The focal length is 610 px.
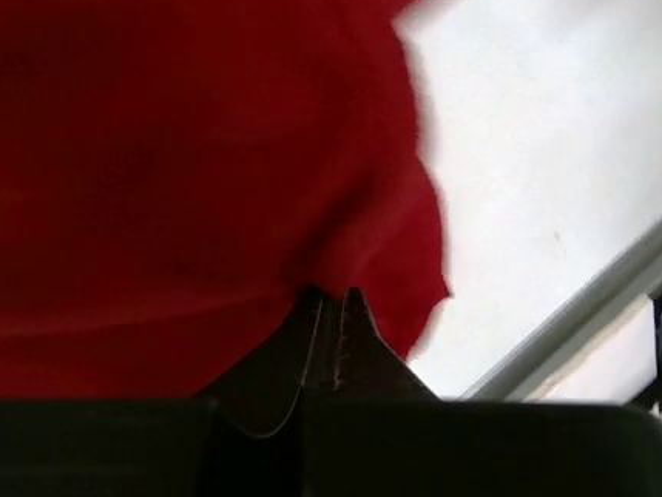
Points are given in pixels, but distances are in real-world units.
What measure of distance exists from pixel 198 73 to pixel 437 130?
7.7cm

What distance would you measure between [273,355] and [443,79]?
0.357ft

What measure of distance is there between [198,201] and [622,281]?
0.216 meters

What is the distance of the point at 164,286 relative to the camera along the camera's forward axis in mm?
155

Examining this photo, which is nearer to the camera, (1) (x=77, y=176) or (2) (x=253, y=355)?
(2) (x=253, y=355)

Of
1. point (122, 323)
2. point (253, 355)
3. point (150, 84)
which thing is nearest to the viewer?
point (253, 355)

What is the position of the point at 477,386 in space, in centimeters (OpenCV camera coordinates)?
(6.2, 5.8, 25.3)

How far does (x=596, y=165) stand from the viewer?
0.230 meters

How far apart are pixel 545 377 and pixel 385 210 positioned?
144 mm

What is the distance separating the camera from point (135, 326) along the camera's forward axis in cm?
15.7

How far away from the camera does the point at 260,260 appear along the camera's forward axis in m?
0.162

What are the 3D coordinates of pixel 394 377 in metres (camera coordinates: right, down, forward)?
(0.009, 0.019, 0.088)

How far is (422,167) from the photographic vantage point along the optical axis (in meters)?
0.179

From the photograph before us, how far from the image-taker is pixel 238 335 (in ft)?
0.563

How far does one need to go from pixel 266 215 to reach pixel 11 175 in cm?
5.8

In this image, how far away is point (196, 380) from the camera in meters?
0.172

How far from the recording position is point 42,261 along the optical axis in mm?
138

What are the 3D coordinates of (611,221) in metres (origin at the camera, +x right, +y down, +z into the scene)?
(0.120, -0.012, 0.253)

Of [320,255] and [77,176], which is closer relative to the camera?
[77,176]

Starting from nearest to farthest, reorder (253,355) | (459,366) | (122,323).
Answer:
(253,355) → (122,323) → (459,366)

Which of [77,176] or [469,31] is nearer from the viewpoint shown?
[77,176]

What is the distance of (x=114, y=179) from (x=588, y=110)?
0.165 meters

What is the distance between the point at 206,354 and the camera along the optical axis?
17.1cm
